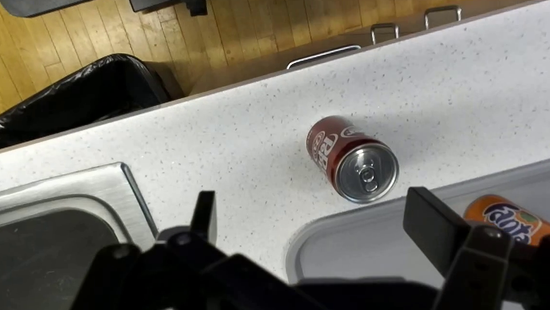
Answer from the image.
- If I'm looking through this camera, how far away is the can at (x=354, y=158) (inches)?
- It's 11.7 in away.
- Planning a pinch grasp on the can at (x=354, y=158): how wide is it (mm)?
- Close to 53 mm.
